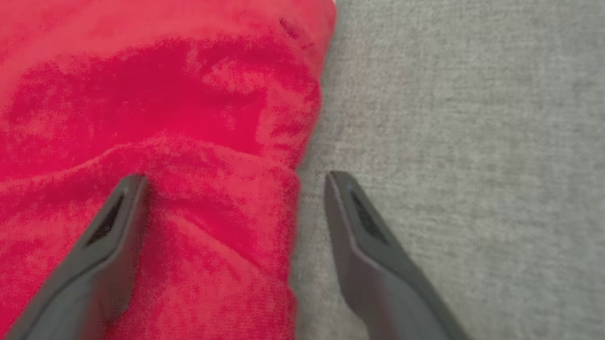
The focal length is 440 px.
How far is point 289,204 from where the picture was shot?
99mm

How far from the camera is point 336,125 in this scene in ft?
0.395

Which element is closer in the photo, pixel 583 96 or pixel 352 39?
pixel 583 96

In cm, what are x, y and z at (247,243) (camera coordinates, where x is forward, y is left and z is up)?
(9.4, 1.2, -1.6)

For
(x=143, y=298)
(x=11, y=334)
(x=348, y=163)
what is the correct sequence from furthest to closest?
(x=348, y=163) > (x=143, y=298) > (x=11, y=334)

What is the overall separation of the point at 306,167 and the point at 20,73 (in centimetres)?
8.0

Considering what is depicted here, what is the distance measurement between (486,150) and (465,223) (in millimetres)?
19

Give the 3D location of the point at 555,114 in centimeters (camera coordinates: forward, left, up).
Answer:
(10.8, -5.7, 1.3)

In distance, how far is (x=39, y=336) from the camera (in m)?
0.062

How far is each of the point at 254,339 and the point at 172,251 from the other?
0.025 m

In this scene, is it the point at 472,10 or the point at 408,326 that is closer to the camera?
the point at 408,326

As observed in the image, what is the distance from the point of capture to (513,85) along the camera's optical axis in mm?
115

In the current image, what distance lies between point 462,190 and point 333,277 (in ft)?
0.112

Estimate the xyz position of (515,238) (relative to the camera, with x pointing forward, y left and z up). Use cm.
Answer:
(9.5, -4.1, -1.3)

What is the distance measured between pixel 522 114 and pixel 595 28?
0.033m

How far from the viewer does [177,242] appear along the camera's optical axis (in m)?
0.093

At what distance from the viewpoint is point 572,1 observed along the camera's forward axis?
126mm

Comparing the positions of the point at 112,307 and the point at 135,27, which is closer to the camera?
the point at 112,307

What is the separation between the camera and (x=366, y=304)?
0.272 ft

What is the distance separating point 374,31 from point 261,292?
88mm

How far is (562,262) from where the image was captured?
90 millimetres

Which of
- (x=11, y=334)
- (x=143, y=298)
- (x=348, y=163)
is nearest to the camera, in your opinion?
(x=11, y=334)

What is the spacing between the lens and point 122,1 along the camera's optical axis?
114 millimetres
